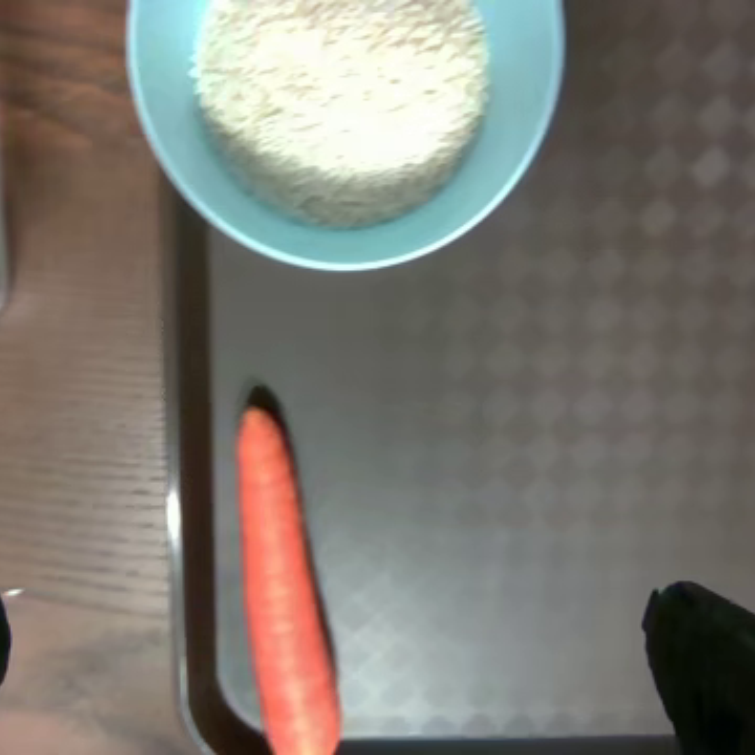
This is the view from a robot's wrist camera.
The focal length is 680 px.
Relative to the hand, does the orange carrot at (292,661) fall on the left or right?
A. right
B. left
B
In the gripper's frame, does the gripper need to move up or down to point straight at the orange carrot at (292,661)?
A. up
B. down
B
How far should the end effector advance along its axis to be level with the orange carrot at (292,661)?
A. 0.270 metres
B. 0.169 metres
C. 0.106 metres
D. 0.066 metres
C
